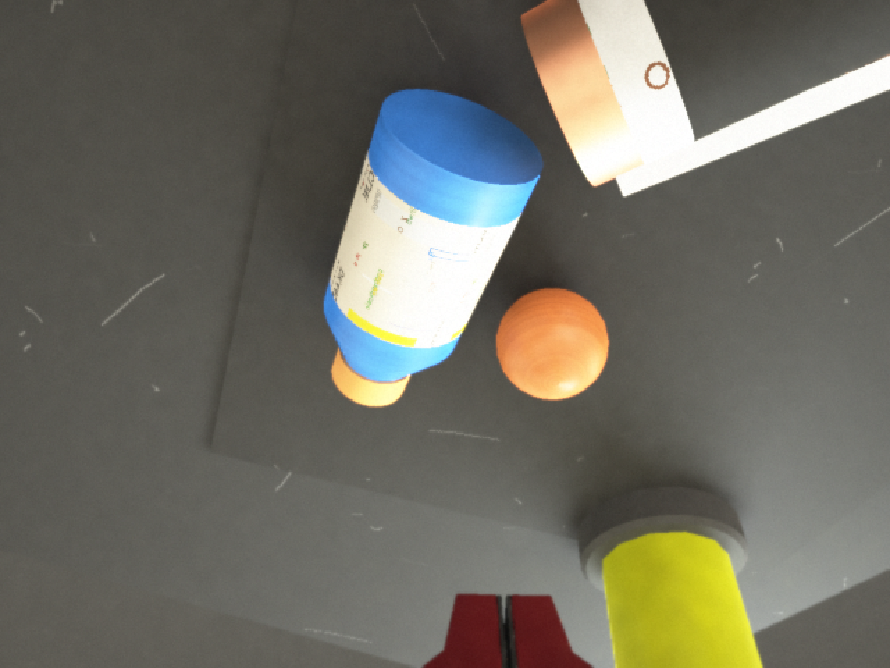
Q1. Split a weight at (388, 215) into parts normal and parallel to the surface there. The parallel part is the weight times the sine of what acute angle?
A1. 36°

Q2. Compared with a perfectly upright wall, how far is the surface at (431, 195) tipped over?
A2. 76°

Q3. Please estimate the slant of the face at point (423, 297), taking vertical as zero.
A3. 83°

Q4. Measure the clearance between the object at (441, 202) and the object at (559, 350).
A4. 1.6cm

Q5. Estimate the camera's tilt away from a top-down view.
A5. 42°

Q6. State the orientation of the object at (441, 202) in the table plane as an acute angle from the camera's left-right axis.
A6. 71°

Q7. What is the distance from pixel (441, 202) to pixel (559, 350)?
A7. 8.0cm

